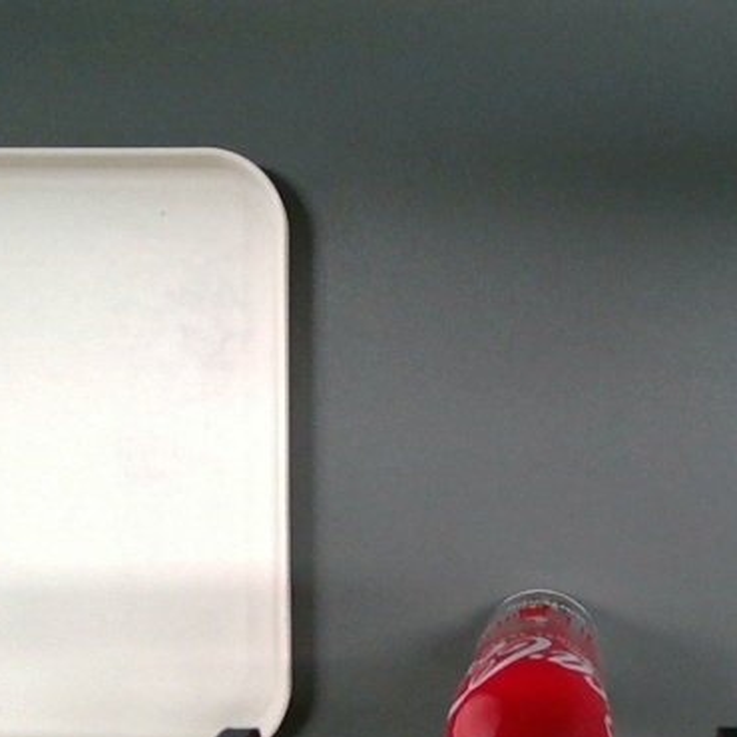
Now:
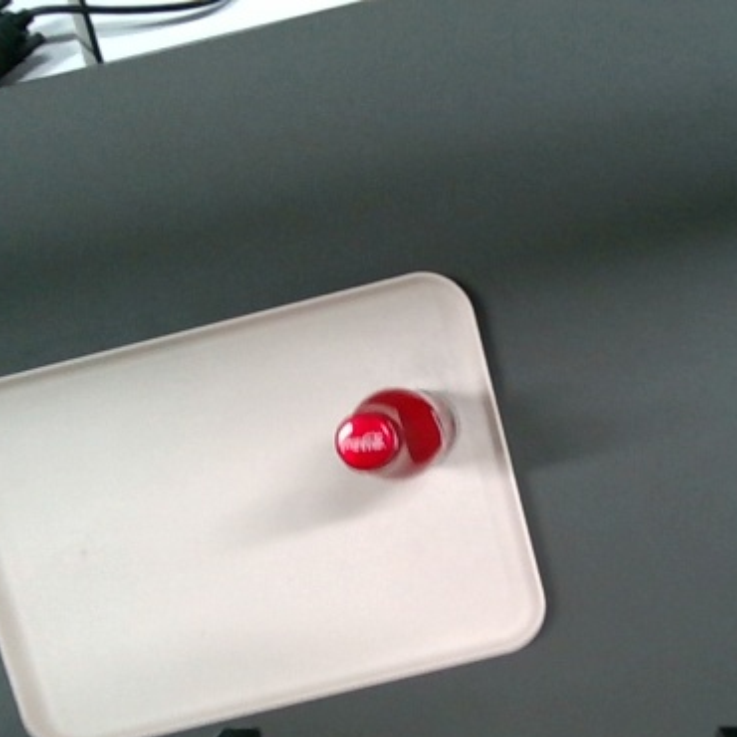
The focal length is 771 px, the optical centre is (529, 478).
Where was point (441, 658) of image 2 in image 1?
out of view
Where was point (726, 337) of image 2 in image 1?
[668, 364]
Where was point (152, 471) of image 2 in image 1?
out of view
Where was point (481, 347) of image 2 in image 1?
[289, 286]
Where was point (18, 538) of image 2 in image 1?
out of view
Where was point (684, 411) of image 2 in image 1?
[577, 461]
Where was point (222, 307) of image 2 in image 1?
out of view
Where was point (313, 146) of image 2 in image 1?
out of view
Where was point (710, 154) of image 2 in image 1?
[710, 79]
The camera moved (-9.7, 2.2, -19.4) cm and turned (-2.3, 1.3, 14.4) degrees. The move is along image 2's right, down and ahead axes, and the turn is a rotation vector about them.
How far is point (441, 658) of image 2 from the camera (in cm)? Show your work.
Match in image 1: out of view, so can't triangulate
Depth by eye ~ 54.3 cm
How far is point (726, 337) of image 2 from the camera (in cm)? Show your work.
Match in image 1: (668, 364)
Lens distortion: small
Without the rotation = (668, 364) rotated by (2.3, -1.3, -14.4) degrees = (614, 304)
Disparity in x = 614 - 726 = -112 px
Pixels from centre = 614 - 529 = 85 px
Depth = (focal length * move right - pixels from centre * move ahead) / disparity = (771 * (-9.7) - 85 * (-19.4)) / (-112) = (-7478.7 - (-1649)) / (-112) = -5829.7 / (-112) = 52.1 cm
